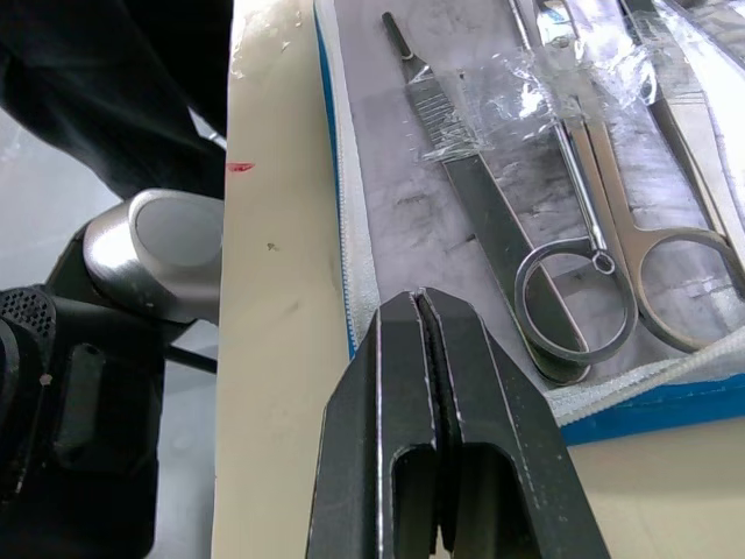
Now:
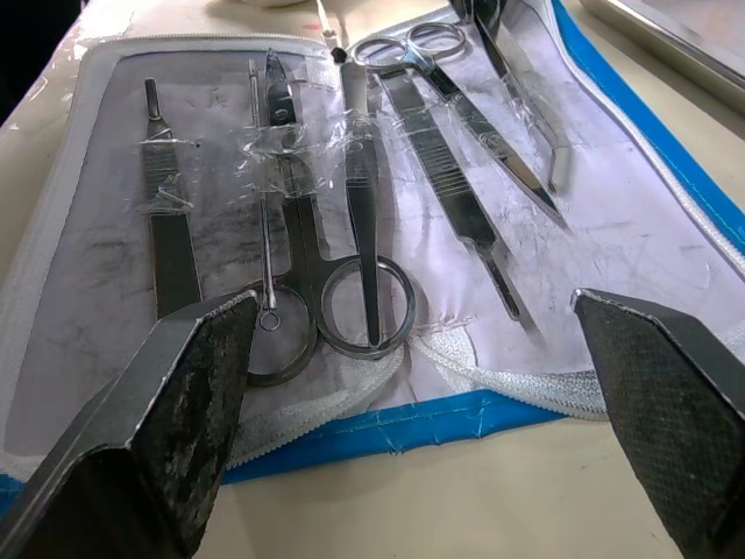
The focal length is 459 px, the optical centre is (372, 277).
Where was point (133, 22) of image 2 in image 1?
out of view
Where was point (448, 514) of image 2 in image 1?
out of view
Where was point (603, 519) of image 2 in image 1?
out of view
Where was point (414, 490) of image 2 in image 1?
out of view
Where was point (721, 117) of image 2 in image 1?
out of view
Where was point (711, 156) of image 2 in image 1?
out of view
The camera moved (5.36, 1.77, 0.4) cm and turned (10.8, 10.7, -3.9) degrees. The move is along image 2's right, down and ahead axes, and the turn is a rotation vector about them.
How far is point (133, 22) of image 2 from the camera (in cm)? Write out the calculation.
In image 1: out of view, so can't triangulate
Estimated depth ≈ 23.4 cm
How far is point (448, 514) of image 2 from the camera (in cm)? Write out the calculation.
In image 1: out of view, so can't triangulate
Estimated depth ≈ 8.7 cm
